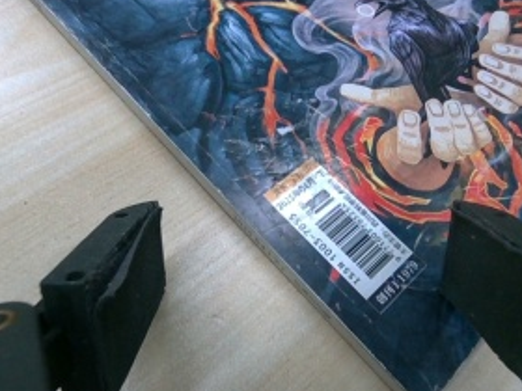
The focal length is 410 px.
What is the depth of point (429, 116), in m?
0.15
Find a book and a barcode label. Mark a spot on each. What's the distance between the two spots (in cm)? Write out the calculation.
Book: at (358, 97), depth ≈ 14.7 cm
Barcode label: at (325, 213), depth ≈ 12.8 cm
Difference across the image ≈ 4.4 cm
Depth difference = 14.7 - 12.8 = 1.9 cm
Distance = sqrt(difference across the image^2 + depth difference^2) = sqrt(4.4^2 + 1.9^2) = 4.8 cm
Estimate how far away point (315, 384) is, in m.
0.10
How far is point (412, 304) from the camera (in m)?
0.12
